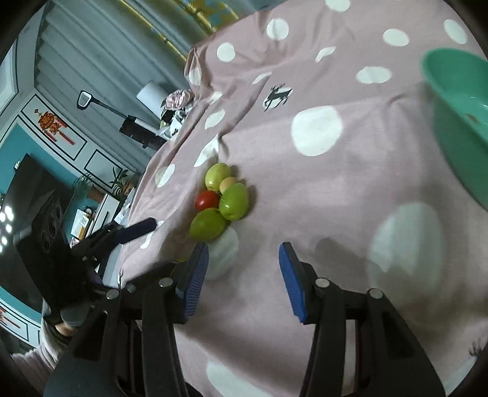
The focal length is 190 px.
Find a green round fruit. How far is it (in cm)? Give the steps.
Pixel: (221, 171)
Edges: (207, 188), (225, 164)
Apparent span = sqrt((225 - 207)^2 + (188 - 164)^2) = 30 px
Physical span ≈ 4.2 cm
Depth = focal length * physical span / apparent span = 190 * 4.2 / 30 = 26.6 cm
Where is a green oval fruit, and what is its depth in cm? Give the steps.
Pixel: (234, 200)
Edges: (230, 220), (238, 183)
Apparent span = sqrt((238 - 230)^2 + (220 - 183)^2) = 38 px
Physical span ≈ 4.2 cm
Depth = focal length * physical span / apparent span = 190 * 4.2 / 38 = 21.0 cm
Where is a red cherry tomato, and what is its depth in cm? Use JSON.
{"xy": [207, 199], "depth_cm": 24.4}
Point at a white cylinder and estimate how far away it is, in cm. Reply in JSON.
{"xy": [151, 95], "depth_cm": 95.5}
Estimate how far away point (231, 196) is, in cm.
20.1
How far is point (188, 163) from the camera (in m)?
0.397
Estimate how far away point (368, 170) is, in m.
0.138
